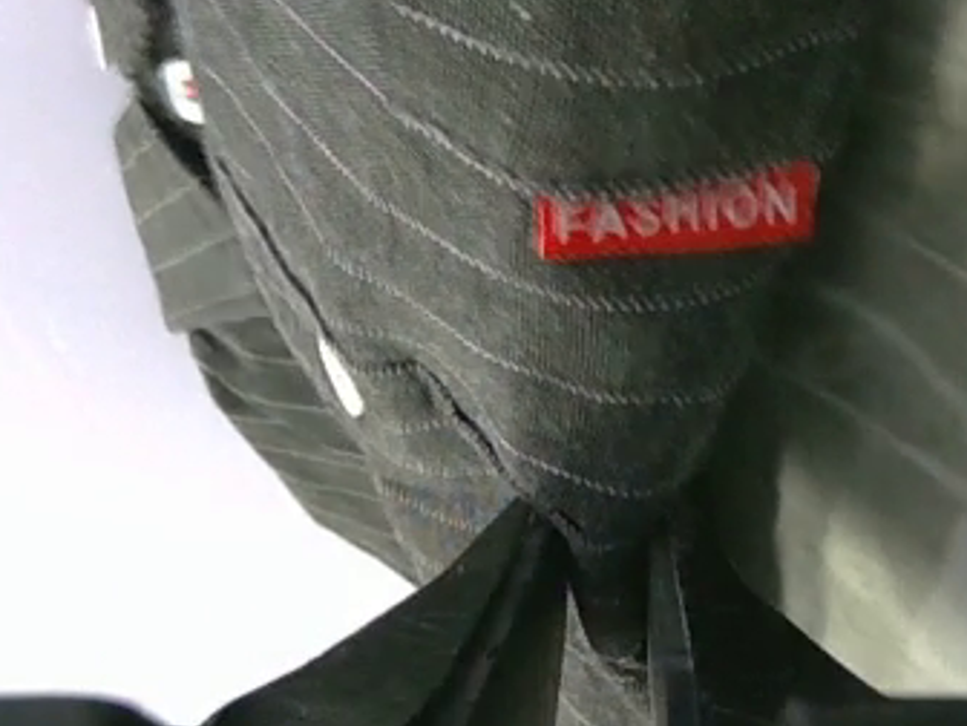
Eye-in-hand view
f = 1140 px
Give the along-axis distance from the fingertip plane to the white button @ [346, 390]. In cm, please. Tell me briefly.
2.3 cm ahead.

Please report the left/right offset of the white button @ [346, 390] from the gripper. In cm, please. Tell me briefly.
Around 3.9 cm left.

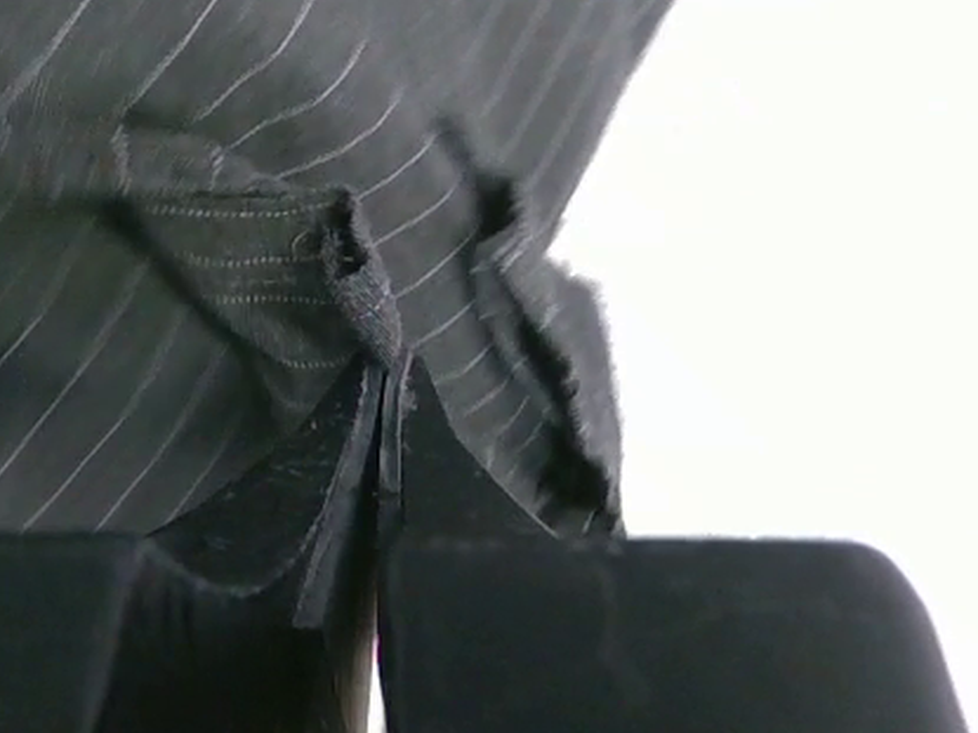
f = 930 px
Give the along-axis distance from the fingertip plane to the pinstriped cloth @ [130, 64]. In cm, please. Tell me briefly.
3.6 cm ahead.

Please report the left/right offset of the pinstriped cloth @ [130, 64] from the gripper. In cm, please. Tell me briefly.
Around 4.1 cm left.

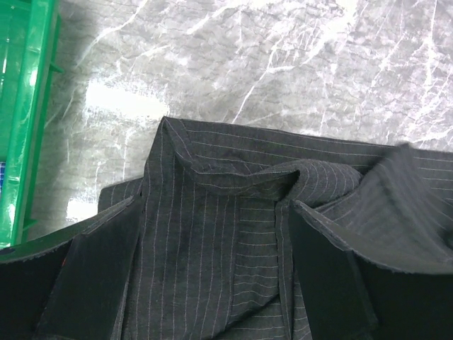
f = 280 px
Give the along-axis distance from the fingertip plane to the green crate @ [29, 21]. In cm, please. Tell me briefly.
9.7 cm ahead.

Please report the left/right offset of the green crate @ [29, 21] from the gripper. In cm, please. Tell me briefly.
Around 11.7 cm left.

